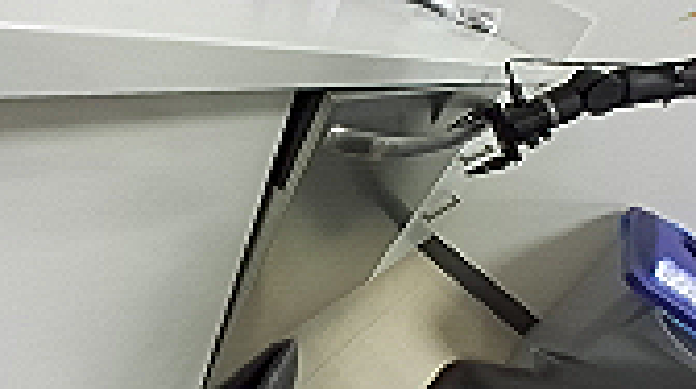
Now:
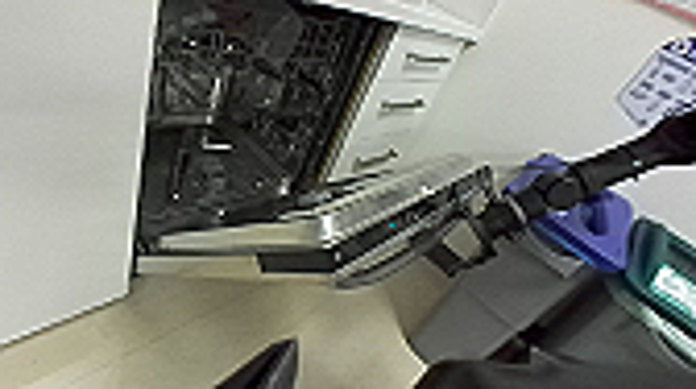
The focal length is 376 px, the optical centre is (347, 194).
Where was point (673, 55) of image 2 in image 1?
out of view
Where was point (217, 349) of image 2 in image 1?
hidden
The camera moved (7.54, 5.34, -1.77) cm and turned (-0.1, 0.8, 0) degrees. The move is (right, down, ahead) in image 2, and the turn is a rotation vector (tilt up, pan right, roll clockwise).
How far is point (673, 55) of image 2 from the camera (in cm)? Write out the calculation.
Match in image 1: out of view, so can't triangulate
Depth by eye: about 106.1 cm
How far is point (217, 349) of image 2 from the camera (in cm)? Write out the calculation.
Match in image 1: hidden, so can't triangulate
Depth by eye: about 102.5 cm
